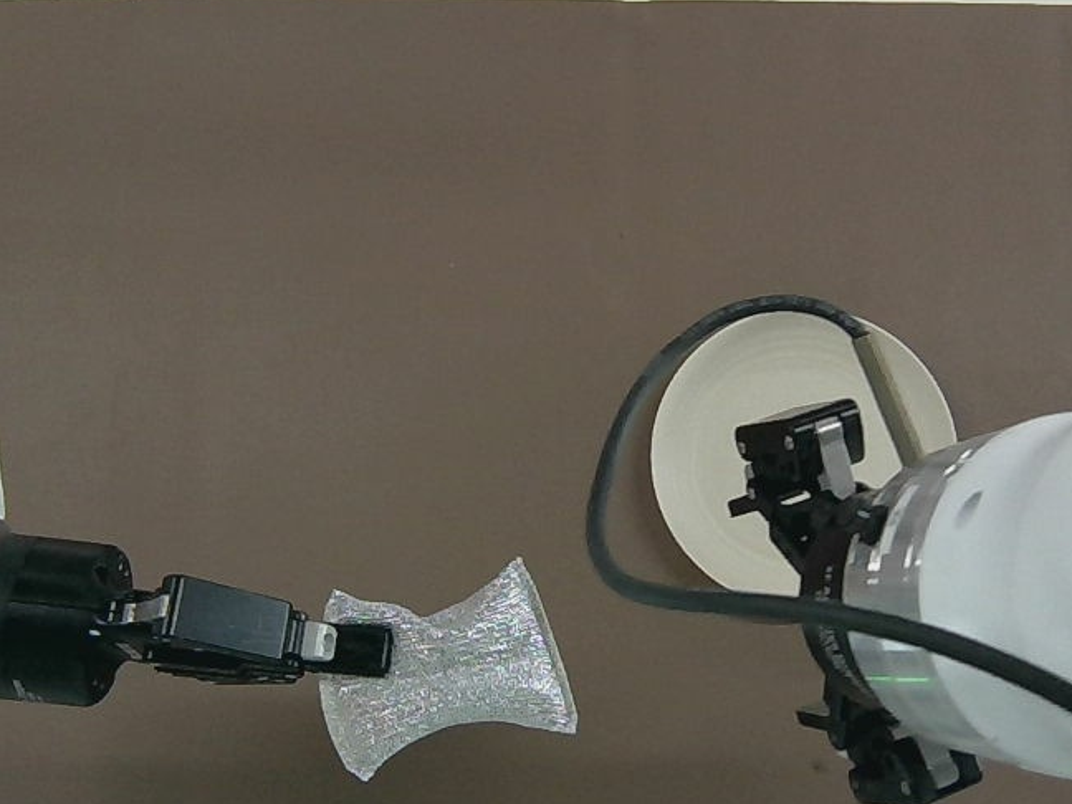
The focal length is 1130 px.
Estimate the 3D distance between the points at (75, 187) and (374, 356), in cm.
26.9
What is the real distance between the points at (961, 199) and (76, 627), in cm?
70.1
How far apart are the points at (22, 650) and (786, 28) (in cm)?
70.7
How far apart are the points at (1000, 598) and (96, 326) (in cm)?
80.5
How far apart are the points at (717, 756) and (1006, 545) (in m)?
0.632
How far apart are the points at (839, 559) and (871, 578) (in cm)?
4.2
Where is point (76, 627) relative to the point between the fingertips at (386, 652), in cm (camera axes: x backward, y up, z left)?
5.3, 1.9, 12.2
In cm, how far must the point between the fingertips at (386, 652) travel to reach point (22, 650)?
15.5
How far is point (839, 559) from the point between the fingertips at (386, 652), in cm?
27.3
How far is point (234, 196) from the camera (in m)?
0.885
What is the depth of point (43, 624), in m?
0.484
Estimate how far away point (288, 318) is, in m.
0.878
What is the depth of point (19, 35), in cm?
89.5
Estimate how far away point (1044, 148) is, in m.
0.888
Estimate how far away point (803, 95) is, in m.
0.890
